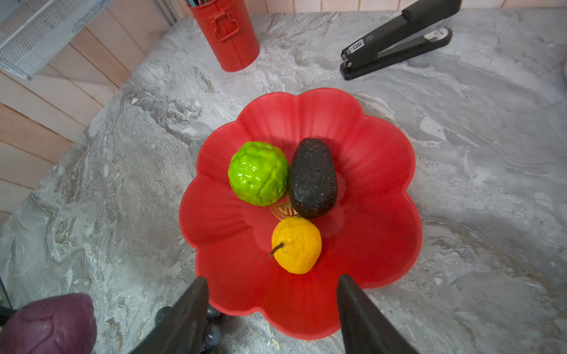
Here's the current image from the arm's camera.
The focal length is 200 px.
The green ball is placed, relative to the red fruit bowl @ (371,227), to the left in this shot.
Relative to the dark avocado, the gripper is on the left.
The way the red fruit bowl @ (371,227) must go, vertically in the frame, to land at the dark avocado is up.
